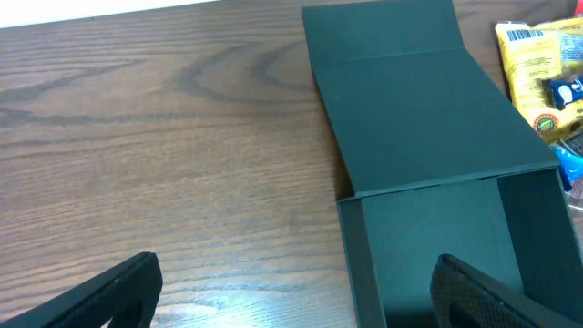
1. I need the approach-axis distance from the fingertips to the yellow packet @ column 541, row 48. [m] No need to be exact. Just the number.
0.31
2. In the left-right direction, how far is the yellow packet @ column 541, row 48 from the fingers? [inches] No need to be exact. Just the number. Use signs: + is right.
12
